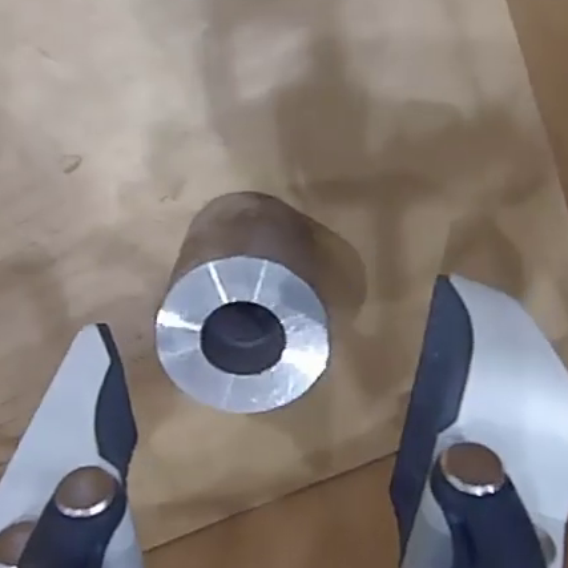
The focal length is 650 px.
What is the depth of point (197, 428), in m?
0.218
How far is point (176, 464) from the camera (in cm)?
22.4
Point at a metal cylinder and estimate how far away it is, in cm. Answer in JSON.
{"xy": [225, 341], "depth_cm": 14.7}
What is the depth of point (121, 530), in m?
0.087
